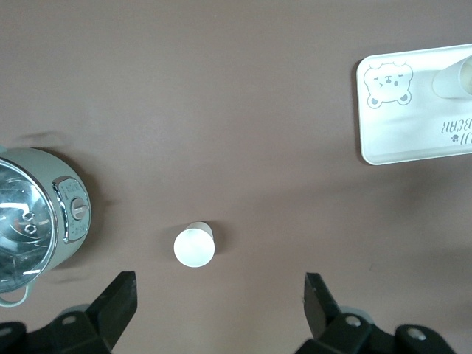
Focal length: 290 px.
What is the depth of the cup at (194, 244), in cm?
53.6
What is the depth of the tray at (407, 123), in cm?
59.6
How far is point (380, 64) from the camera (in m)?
0.578
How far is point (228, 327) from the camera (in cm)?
65.3
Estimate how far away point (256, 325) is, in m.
0.654
